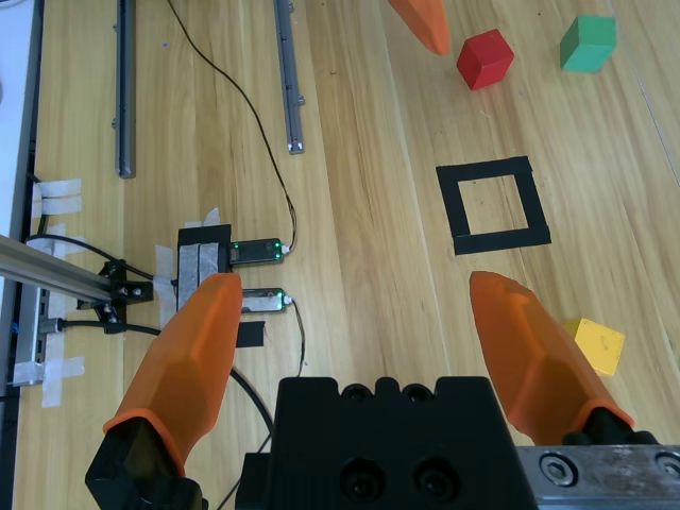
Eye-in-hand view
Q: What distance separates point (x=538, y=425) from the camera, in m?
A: 0.11
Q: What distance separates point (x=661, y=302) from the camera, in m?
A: 0.41
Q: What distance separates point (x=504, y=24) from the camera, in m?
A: 0.50
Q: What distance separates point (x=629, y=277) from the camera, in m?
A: 0.42
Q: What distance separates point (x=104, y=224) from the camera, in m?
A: 0.44
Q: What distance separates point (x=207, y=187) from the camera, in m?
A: 0.45
